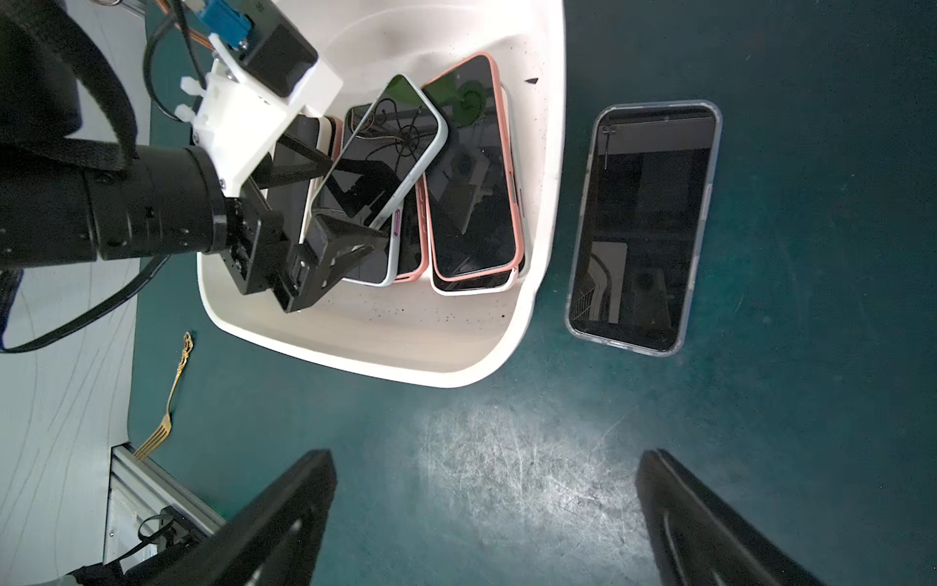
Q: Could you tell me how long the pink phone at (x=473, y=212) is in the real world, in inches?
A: about 6.0 in
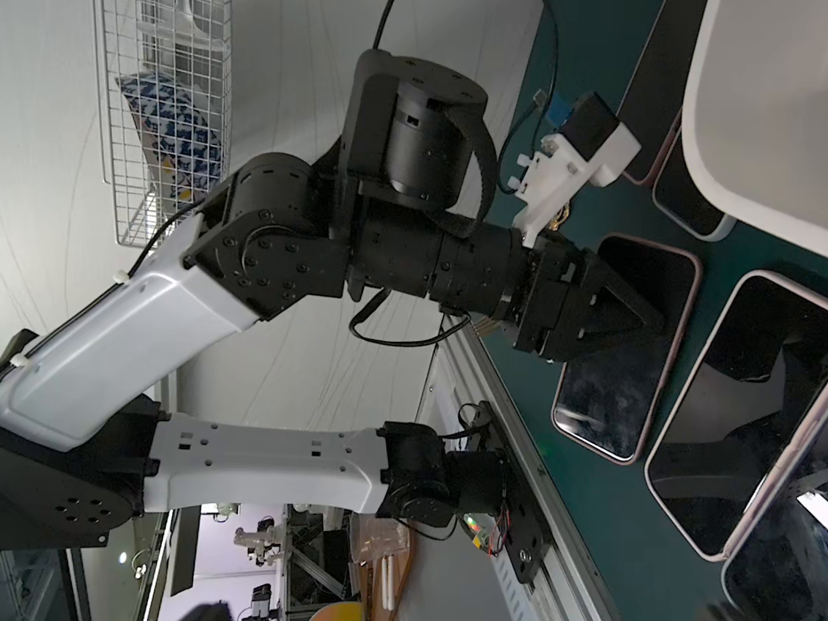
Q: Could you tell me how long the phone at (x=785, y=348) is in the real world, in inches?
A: about 5.9 in
